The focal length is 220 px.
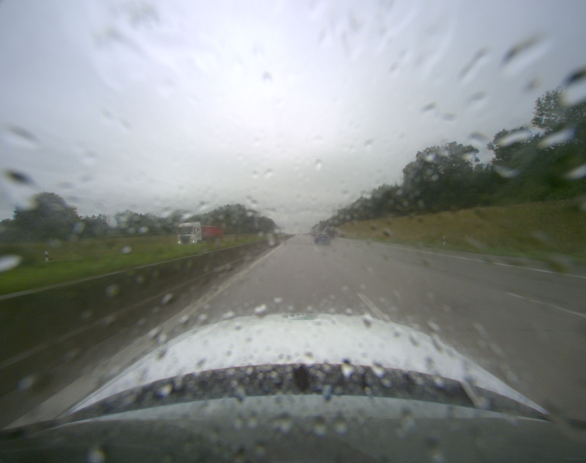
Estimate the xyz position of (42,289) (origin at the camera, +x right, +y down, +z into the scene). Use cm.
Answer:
(-324, 74, 279)

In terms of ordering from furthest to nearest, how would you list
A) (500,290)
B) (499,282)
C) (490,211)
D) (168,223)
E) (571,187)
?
(168,223)
(571,187)
(490,211)
(499,282)
(500,290)

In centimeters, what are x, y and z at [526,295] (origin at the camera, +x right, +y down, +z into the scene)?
(527, 147, 503)

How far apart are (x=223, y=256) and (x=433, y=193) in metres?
71.6

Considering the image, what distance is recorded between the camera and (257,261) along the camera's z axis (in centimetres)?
1200

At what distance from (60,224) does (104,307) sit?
4460cm

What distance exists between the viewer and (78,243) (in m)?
28.7

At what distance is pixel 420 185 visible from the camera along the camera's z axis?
65.2 meters

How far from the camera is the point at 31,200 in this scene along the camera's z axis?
3117cm

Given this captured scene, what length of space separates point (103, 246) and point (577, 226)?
48.3 metres

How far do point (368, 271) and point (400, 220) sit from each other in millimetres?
43868

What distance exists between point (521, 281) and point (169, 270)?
9.58 metres

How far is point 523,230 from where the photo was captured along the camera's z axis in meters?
16.5

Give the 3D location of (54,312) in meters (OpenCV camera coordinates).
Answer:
(-2.97, 0.99, 2.69)

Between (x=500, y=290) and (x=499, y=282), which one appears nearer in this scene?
(x=500, y=290)

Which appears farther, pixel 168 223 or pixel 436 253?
pixel 168 223

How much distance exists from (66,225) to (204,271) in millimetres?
42629

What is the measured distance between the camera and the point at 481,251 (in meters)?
14.3

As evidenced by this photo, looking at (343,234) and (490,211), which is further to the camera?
(343,234)

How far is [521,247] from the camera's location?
1496 centimetres

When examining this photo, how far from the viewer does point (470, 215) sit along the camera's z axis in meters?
26.5

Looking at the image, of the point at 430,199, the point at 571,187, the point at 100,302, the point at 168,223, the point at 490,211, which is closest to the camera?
the point at 100,302

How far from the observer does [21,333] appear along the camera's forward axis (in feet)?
7.82
